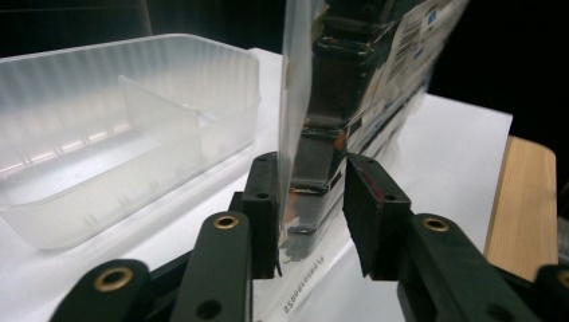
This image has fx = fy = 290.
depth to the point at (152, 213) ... 24cm
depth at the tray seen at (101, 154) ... 29cm
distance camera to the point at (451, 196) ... 28cm
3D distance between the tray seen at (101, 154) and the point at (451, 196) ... 35cm
